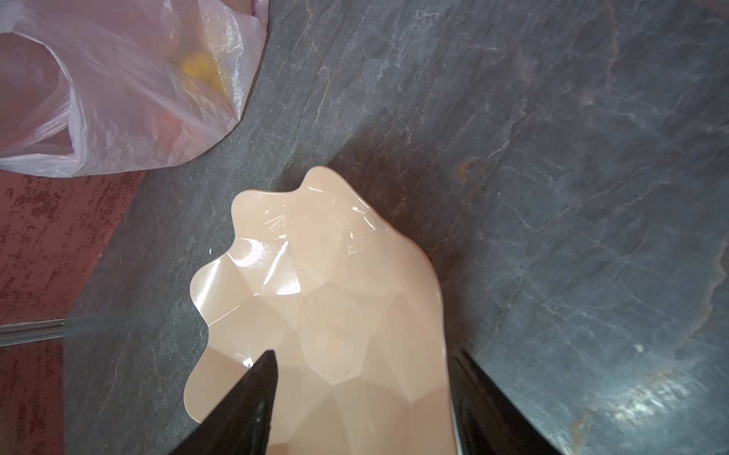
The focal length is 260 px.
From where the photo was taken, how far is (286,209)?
22.3 cm

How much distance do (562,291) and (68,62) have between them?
0.37 m

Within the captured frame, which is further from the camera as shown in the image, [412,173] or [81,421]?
[81,421]

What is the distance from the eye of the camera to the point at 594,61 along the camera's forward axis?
16.2 cm

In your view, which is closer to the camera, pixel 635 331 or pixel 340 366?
pixel 635 331

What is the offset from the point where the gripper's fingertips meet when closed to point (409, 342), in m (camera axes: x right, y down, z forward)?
(0.034, 0.026, 0.079)

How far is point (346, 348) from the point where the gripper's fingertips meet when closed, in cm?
14.1

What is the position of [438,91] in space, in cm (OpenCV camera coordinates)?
(6.5, -10.2, 21.4)

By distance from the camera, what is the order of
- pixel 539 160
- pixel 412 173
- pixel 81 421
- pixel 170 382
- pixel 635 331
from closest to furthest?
1. pixel 635 331
2. pixel 539 160
3. pixel 412 173
4. pixel 170 382
5. pixel 81 421

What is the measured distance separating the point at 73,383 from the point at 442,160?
36.02 inches

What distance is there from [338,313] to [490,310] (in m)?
0.12

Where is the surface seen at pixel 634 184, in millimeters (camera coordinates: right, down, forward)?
(156, -19, 146)

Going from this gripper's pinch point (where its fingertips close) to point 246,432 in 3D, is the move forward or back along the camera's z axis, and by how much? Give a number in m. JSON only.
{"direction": "back", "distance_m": 0.021}

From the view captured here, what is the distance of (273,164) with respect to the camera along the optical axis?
315 mm

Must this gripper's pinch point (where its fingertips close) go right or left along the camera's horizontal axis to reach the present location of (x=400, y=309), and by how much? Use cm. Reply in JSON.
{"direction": "right", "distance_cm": 3.0}

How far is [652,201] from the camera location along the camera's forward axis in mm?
141

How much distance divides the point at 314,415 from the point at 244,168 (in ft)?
0.92

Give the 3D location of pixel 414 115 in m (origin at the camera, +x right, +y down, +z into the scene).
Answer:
(0.047, -0.086, 0.223)

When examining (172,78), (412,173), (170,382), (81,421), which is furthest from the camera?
(81,421)

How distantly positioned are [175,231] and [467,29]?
1.567 feet

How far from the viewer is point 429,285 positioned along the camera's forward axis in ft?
0.43

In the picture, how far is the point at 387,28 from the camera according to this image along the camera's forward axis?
0.25m

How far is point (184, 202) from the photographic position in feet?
1.38

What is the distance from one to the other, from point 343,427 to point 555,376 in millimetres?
155

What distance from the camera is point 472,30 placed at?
0.21 m

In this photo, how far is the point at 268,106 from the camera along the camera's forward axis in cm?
33.5

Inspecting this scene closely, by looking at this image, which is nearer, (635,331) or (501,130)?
(635,331)
